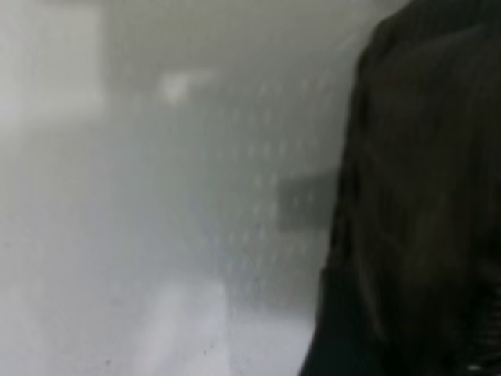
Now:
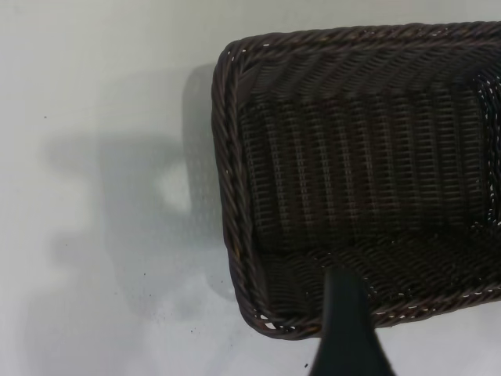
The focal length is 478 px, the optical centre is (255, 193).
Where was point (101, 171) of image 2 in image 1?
[47, 129]
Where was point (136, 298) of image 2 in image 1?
out of view
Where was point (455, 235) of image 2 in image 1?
out of view
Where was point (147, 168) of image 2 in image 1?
[156, 137]
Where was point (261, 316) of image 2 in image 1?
out of view
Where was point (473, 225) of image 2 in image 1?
out of view
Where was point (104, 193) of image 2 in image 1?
[50, 179]
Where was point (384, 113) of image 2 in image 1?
out of view
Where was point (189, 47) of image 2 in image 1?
out of view
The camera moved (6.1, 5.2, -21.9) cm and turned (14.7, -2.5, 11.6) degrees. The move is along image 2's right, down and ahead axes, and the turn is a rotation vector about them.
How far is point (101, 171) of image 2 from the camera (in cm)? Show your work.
In image 1: (47, 129)
Lens distortion: small
Without the rotation = (47, 129) rotated by (-14.7, 2.5, -11.6) degrees = (73, 292)
Parallax in y = 292 - 171 = 121 px
Pixels from centre = 292 - 193 = 99 px
Depth = (focal length × move down - pixels from centre × move ahead) / parallax = (478 × 5.2 - 99 × (-21.9)) / 121 = (2485.6 - (-2168.1)) / 121 = 4653.7 / 121 = 38.5 cm
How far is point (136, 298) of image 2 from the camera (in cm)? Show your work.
In image 1: out of view, so can't triangulate
Estimated depth ≈ 39.0 cm
